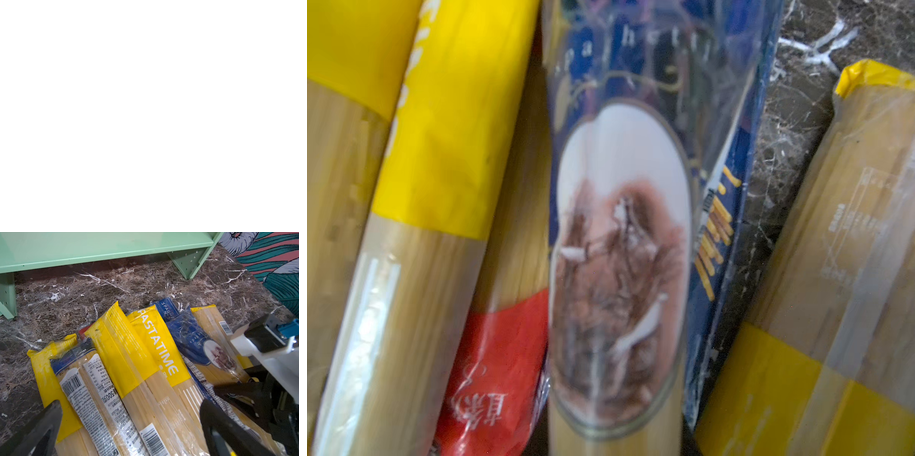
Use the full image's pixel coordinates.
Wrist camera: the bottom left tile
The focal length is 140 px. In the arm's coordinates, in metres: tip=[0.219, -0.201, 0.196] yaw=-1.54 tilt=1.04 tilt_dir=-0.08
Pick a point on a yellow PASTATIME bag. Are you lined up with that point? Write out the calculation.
Yellow PASTATIME bag: pixel (159, 349)
Spot straight below the gripper: (112, 415)
Gap right in the image ≈ 0.078 m
Gap up in the image ≈ 0.096 m
Image right, in the arm's axes = (cos(yaw), sin(yaw)) = (cos(-1.54), sin(-1.54)) = (0.031, -1.000)
Image up, in the arm's axes = (-sin(yaw), cos(yaw)) = (1.000, 0.031)
Move = gap right × image right + gap up × image up = 0.078 × (0.031, -1.000) + 0.096 × (1.000, 0.031) = (0.098, -0.075) m
Goal = tip + move = (0.219, -0.201) + (0.098, -0.075) = (0.317, -0.276) m
Length of the move = √(0.098² + (-0.075)²) = 0.123 m
Lined up (within 0.02 m)? 0.123 ≥ 0.02, so no
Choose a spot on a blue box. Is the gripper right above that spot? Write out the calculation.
Blue box: pixel (167, 310)
Spot straight below the gripper: (112, 415)
Gap right in the image ≈ 0.122 m
Gap up in the image ≈ 0.207 m
Image right, in the arm's axes = (cos(yaw), sin(yaw)) = (cos(-1.54), sin(-1.54)) = (0.031, -1.000)
Image up, in the arm's axes = (-sin(yaw), cos(yaw)) = (1.000, 0.031)
Move = gap right × image right + gap up × image up = 0.122 × (0.031, -1.000) + 0.207 × (1.000, 0.031) = (0.211, -0.116) m
Goal = tip + move = (0.219, -0.201) + (0.211, -0.116) = (0.430, -0.317) m
Length of the move = √(0.211² + (-0.116)²) = 0.241 m
Lined up (within 0.02 m)? 0.241 ≥ 0.02, so no
